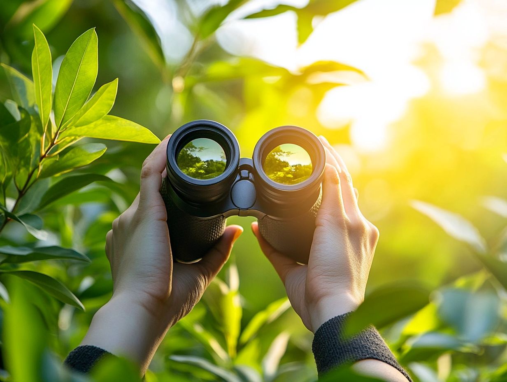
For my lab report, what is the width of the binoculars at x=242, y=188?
13.6 cm

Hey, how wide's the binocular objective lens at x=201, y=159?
4.2 cm

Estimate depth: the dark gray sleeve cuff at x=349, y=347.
48.8 cm

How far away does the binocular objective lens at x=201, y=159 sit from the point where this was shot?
56.6 cm

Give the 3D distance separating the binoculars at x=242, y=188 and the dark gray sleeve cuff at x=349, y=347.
18.5 cm

